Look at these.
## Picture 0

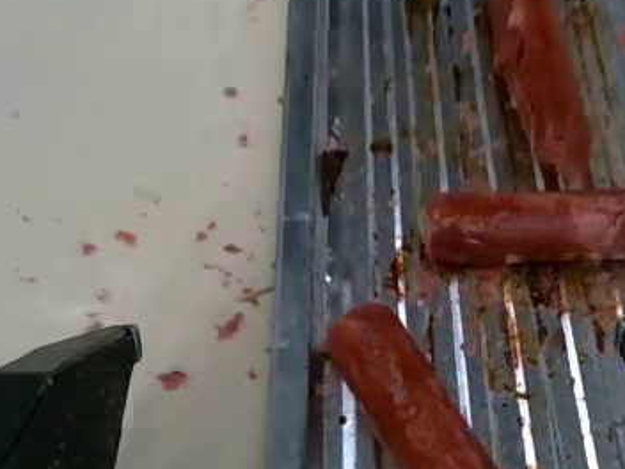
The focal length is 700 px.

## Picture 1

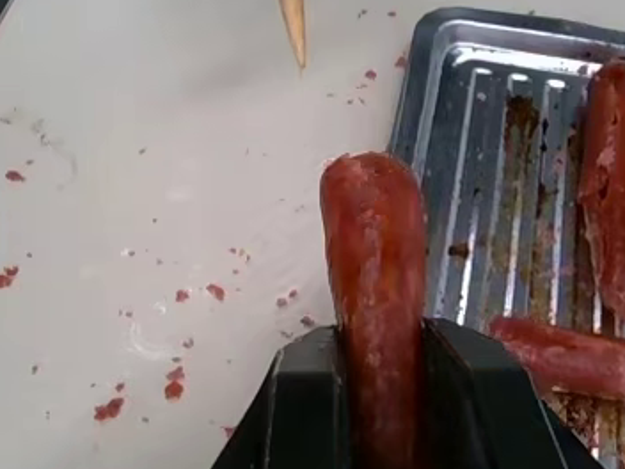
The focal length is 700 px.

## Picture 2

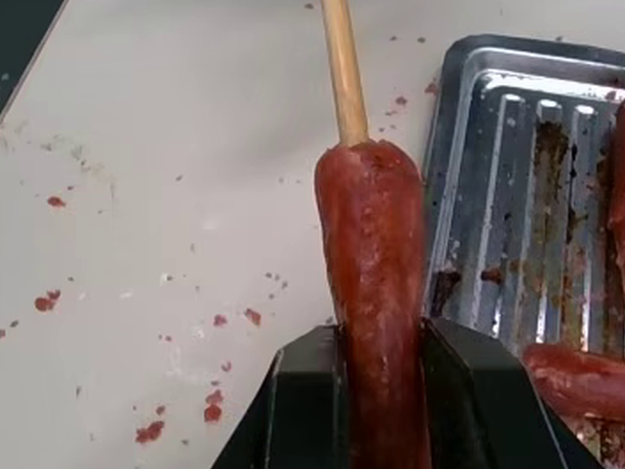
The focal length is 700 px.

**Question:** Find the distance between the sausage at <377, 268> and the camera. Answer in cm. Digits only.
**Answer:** 9.7

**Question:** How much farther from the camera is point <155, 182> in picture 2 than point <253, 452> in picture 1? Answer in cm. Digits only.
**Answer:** 16.6

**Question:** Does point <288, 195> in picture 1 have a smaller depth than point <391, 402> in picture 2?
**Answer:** Nope.

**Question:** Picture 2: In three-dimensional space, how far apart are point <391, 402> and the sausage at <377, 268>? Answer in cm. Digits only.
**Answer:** 1.8

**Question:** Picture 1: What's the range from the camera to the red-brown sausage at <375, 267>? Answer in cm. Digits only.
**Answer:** 9.5

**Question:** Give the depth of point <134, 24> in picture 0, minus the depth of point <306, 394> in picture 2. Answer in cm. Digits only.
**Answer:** 15.9

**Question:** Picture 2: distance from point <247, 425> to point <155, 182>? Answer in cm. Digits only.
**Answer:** 17.1

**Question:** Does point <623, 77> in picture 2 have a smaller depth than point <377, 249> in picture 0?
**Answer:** Nope.

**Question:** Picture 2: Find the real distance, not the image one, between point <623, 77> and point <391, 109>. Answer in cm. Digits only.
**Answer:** 8.4

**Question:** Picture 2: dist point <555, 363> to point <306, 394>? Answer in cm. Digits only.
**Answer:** 12.5

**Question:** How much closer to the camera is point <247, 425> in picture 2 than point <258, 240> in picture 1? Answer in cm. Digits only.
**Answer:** 13.8

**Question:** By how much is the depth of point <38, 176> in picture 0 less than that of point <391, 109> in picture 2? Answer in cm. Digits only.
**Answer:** 5.1

